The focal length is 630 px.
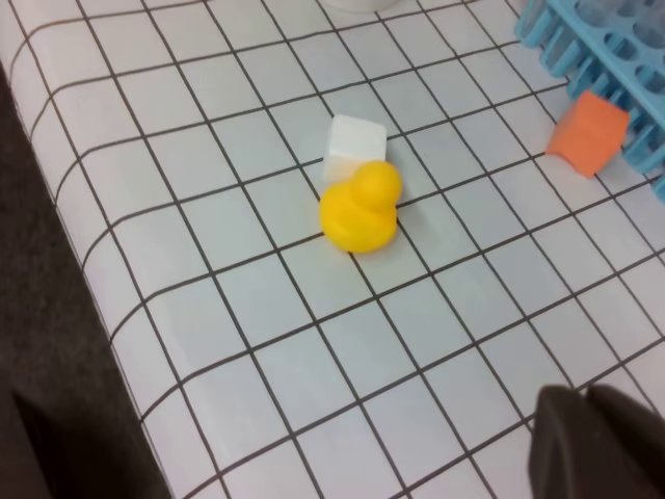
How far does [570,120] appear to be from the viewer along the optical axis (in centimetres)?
42.3

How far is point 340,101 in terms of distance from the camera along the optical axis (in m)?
0.413

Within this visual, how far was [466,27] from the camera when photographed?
18.73 inches

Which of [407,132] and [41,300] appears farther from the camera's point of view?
[41,300]

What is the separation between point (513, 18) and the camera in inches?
19.63

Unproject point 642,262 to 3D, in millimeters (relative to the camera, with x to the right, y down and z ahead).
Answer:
(207, -3, 411)

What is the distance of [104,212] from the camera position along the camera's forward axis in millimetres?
341

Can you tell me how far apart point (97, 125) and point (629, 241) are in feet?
1.110

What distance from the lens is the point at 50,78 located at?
374 mm

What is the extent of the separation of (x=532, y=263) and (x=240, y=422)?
20.3 cm

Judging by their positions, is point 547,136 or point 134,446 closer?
point 547,136

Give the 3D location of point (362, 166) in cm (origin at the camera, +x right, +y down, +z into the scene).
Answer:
(2.3, -5.7, 35.6)

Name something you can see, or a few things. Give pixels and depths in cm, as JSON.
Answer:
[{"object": "yellow duck", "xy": [363, 208], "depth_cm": 34.5}, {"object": "orange block", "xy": [589, 131], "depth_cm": 41.4}, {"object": "white cube", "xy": [353, 143], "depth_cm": 36.3}, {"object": "white cloth", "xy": [261, 333], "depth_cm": 32.6}]

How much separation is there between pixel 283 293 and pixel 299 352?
1.33 inches

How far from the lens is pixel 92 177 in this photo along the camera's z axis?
348mm

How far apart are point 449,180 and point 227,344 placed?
18.1cm

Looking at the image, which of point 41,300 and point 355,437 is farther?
point 41,300

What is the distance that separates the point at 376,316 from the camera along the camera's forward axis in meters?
0.345
